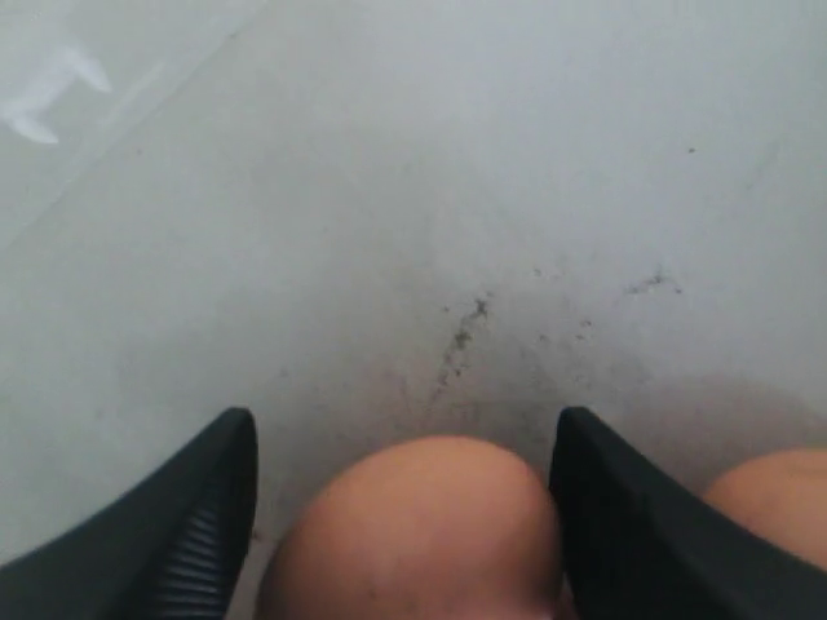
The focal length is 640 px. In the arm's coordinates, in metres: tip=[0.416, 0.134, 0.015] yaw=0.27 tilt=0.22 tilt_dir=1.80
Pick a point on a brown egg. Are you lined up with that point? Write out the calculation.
Brown egg: at (437, 528)
Where the gripper would land: (408, 452)
Error right in the image ≈ 0.003 m
Error up in the image ≈ 0.001 m
Image right, in the arm's axes = (cos(yaw), sin(yaw)) = (cos(0.27), sin(0.27)) = (0.964, 0.267)
Image up, in the arm's axes = (-sin(yaw), cos(yaw)) = (-0.267, 0.964)
Move = error right * image right + error up * image up = 0.003 * (0.964, 0.267) + 0.001 * (-0.267, 0.964) = (0.003, 0.002) m
New position = tip + move = (0.416, 0.134) + (0.003, 0.002) = (0.419, 0.136) m
Distance to move = sqrt(0.003^2 + 0.002^2) = 0.004 m
Lined up (within 0.02 m)? 0.004 < 0.02, so yes
